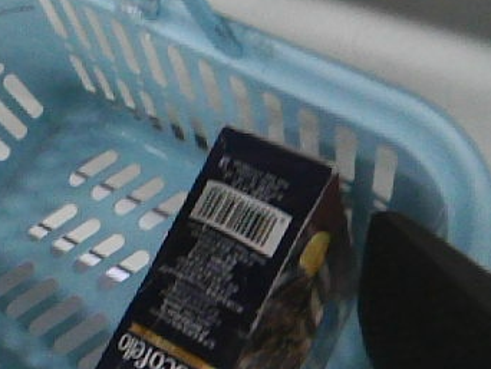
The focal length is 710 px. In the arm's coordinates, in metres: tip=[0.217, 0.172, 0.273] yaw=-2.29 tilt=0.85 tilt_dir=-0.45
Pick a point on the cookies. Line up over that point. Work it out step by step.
Cookies: at (239, 276)
Where the gripper would land: (240, 345)
Error right in the picture ≈ 0.001 m
Error up in the picture ≈ 0.021 m
Picture right, in the arm's axes = (cos(yaw), sin(yaw)) = (cos(-2.29), sin(-2.29)) = (-0.659, -0.752)
Picture up, in the arm's axes = (-sin(yaw), cos(yaw)) = (0.752, -0.659)
Move = error right × picture right + error up × picture up = 0.001 × (-0.659, -0.752) + 0.021 × (0.752, -0.659) = (0.015, -0.015) m
New position = tip + move = (0.217, 0.172) + (0.015, -0.015) = (0.232, 0.157) m
Length of the move = √(0.015² + (-0.015)²) = 0.021 m
Already lined up (within 0.02 m)? 0.021 ≥ 0.02, so no
